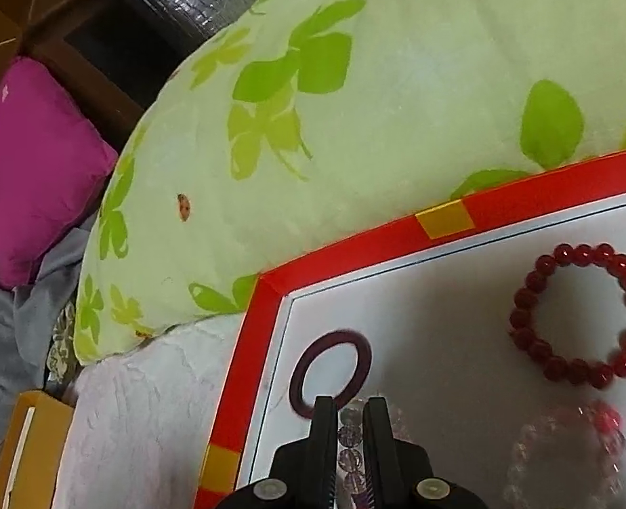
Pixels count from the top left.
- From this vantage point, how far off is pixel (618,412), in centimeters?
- Approximately 11 centimeters
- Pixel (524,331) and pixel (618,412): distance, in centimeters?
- Approximately 5 centimeters
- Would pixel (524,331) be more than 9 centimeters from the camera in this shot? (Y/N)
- Y
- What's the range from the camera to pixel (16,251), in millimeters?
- Approximately 651 millimeters
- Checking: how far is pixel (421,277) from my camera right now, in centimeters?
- Approximately 21 centimeters
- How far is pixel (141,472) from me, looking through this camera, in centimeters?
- Approximately 29 centimeters
